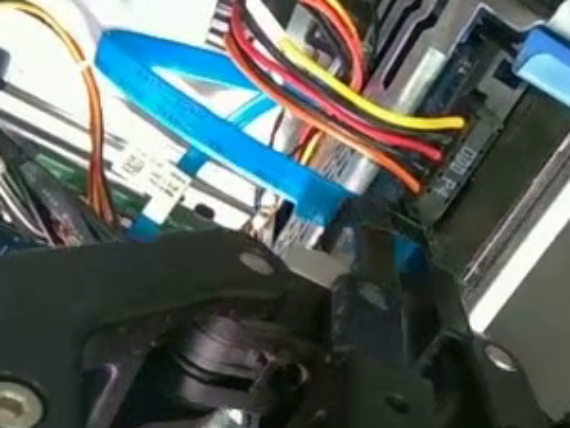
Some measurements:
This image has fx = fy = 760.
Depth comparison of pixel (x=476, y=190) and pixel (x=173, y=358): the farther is pixel (x=476, y=190).
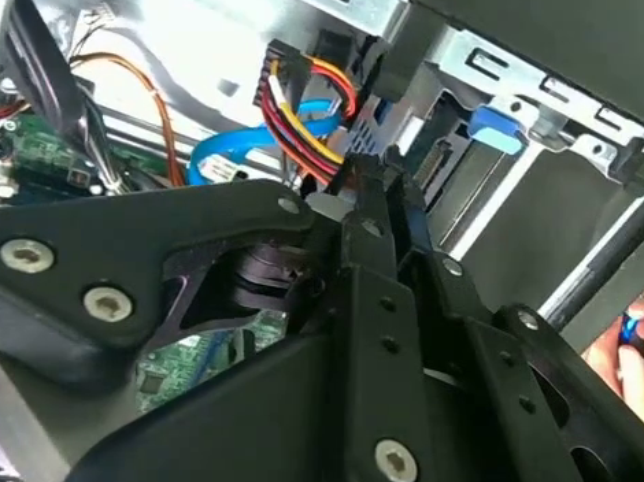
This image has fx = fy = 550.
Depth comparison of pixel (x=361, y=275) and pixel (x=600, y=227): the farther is pixel (x=600, y=227).
